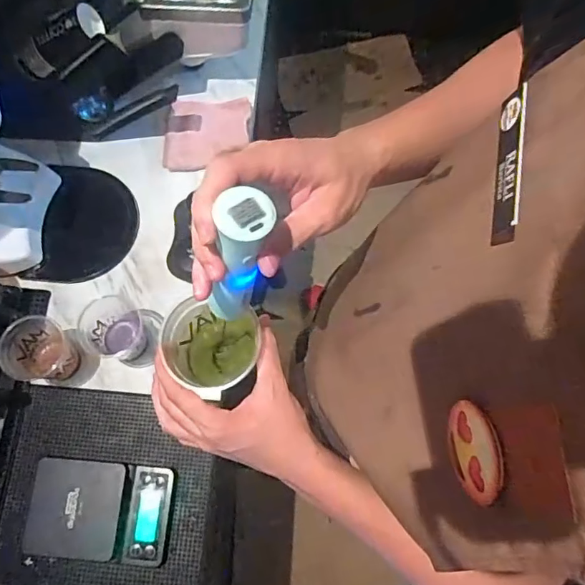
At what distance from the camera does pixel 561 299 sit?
9.44 inches

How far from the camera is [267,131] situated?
68.45 inches

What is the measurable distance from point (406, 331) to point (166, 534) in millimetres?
495

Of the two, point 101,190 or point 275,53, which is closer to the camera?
point 101,190

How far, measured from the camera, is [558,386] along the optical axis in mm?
234

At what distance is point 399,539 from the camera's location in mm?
370

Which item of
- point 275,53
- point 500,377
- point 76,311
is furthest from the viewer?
point 275,53

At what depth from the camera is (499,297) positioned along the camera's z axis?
0.912 ft

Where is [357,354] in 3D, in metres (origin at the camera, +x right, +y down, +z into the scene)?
(0.051, 0.051, 0.391)

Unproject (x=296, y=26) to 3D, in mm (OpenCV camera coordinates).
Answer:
(6, -950, 1781)

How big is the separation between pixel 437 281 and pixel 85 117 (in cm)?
73.1

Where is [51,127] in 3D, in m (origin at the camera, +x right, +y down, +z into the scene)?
(-0.420, -0.284, 0.819)

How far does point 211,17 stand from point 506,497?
2.505ft

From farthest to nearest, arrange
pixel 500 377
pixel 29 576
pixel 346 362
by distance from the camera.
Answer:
pixel 29 576, pixel 346 362, pixel 500 377

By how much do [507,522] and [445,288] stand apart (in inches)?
5.42

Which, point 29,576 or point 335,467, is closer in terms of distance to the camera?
point 335,467

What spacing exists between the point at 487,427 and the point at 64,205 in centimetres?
75.3

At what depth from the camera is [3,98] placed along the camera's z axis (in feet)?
2.433

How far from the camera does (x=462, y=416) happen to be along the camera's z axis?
11.18 inches

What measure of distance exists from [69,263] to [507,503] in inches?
28.36

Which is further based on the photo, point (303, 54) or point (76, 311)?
point (303, 54)

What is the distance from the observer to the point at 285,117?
178.2cm

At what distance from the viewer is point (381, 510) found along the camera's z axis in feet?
1.256
